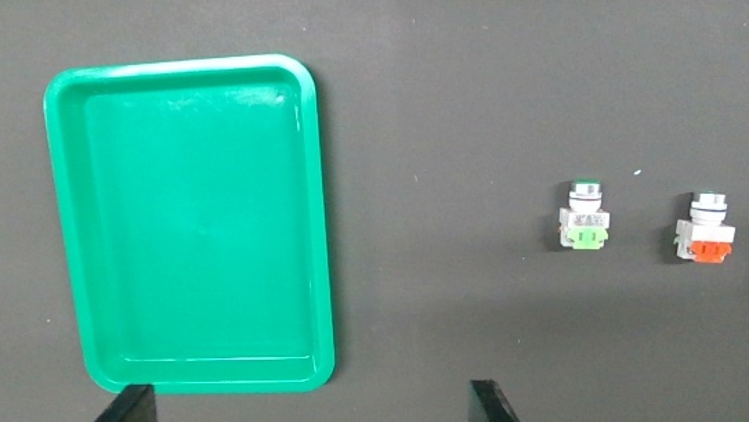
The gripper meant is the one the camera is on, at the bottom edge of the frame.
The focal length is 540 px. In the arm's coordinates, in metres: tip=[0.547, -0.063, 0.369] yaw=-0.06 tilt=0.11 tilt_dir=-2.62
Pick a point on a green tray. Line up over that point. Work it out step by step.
Green tray: at (188, 173)
Where the gripper would land: (373, 220)
Error right in the image ≈ -0.184 m
Error up in the image ≈ 0.050 m
Image right, in the arm's axes = (cos(yaw), sin(yaw)) = (cos(-0.06), sin(-0.06)) = (0.998, -0.060)
Image up, in the arm's axes = (-sin(yaw), cos(yaw)) = (0.060, 0.998)
Move = error right × image right + error up × image up = -0.184 × (0.998, -0.060) + 0.050 × (0.060, 0.998) = (-0.181, 0.061) m
New position = tip + move = (0.547, -0.063) + (-0.181, 0.061) = (0.366, -0.002) m
Length of the move = √((-0.181)² + 0.061²) = 0.191 m
Lined up to begin with (within 0.02 m)? 0.191 ≥ 0.02, so no
